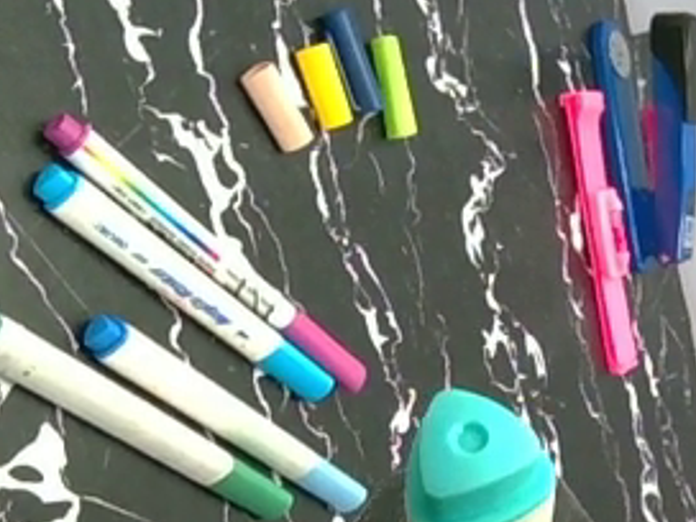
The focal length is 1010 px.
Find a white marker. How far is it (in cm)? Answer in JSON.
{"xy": [62, 190], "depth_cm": 27.0}
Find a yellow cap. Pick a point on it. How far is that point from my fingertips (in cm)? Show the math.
Where the fingertips would meet: at (483, 490), depth ≈ 14.9 cm
Yellow cap: at (318, 62), depth ≈ 36.5 cm
Forward = object depth - fingertip depth = 36.5 - 14.9 = 21.6 cm
Right of the fingertips ≈ -6.3 cm
Down from the fingertips ≈ -12.8 cm
Total distance = sqrt(forward^2 + right^2 + down^2) = sqrt(21.6^2 + (-6.3)^2 + (-12.8)^2) = 25.9 cm
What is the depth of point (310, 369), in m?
0.34
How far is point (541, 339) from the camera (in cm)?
49.4
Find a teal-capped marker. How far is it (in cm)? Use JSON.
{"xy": [477, 472], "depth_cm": 10.3}
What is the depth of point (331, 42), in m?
0.38
